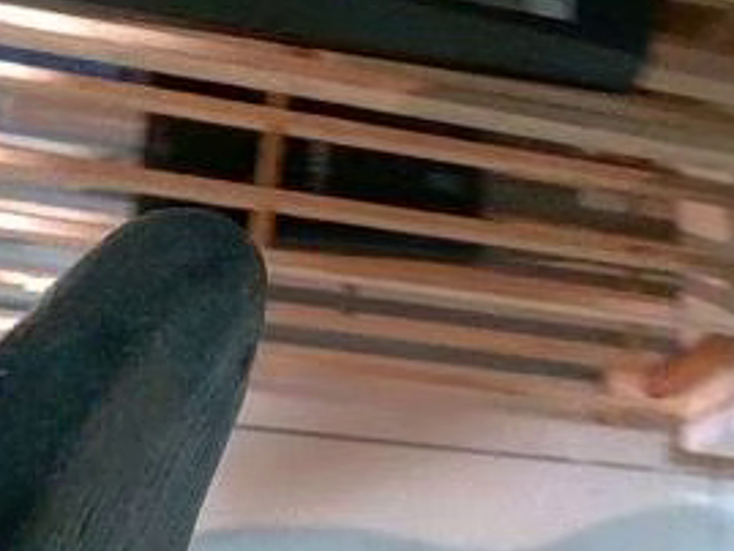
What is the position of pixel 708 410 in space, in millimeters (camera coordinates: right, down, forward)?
(211, 83, 661)

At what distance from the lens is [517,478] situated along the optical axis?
2.427 feet

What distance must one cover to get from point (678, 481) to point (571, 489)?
7.9 centimetres

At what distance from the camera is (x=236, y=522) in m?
0.706

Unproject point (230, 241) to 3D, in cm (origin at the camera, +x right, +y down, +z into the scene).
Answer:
(-1.2, -0.3, 9.9)

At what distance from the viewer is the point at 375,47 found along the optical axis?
284mm

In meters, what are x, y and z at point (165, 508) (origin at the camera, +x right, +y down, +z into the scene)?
(-0.014, 0.016, 0.081)

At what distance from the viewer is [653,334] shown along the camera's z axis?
63.6 centimetres

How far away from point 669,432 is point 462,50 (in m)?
0.545

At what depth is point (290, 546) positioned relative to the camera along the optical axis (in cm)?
70.7

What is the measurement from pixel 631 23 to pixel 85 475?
0.791 ft

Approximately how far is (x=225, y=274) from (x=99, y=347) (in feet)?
0.065

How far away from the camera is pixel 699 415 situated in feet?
2.218

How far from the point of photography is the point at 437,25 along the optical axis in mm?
273

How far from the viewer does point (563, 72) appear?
28.8 centimetres

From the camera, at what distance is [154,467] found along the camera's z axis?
0.078 m
